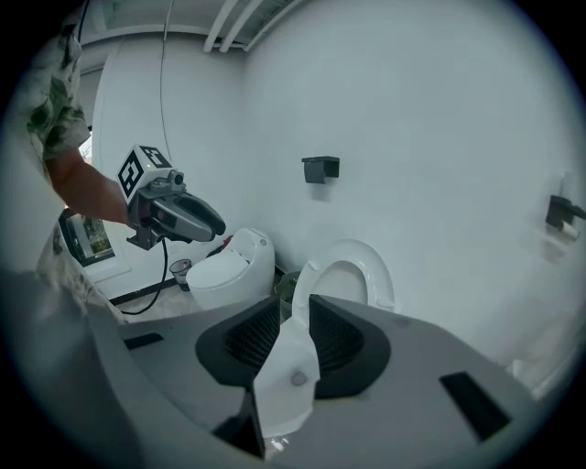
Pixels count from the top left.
From the viewpoint of this photo, point [219, 254] is 1060 millimeters away.
Measured point to point, point [341, 229] and point [297, 278] are 573 millimeters apart.
Looking through the camera, point [302, 194] is about 936 millimeters away.
